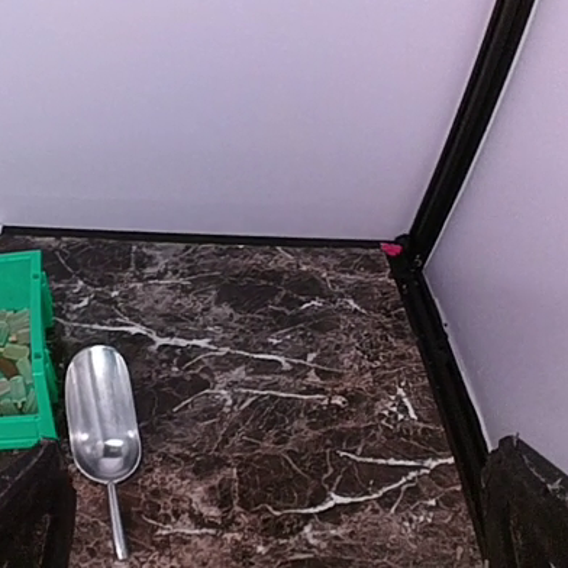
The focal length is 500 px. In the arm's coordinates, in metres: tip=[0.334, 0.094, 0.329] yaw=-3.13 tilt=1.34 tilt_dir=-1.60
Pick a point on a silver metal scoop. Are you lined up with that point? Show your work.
Silver metal scoop: pixel (97, 387)
Spot straight below the gripper: below the picture
Offset right in the picture ≈ -0.109 m
Offset up in the picture ≈ 0.166 m
Picture right, in the arm's axes = (cos(yaw), sin(yaw)) = (cos(-3.13), sin(-3.13)) = (-1.000, -0.012)
Picture up, in the arm's axes = (-sin(yaw), cos(yaw)) = (0.012, -1.000)
Move = offset right × picture right + offset up × picture up = -0.109 × (-1.000, -0.012) + 0.166 × (0.012, -1.000) = (0.111, -0.165) m
Target = tip + move = (0.334, 0.094) + (0.111, -0.165) = (0.445, -0.071) m
Length of the move = √(0.111² + (-0.165)²) = 0.199 m
Lined up (within 0.02 m)? 0.199 ≥ 0.02, so no
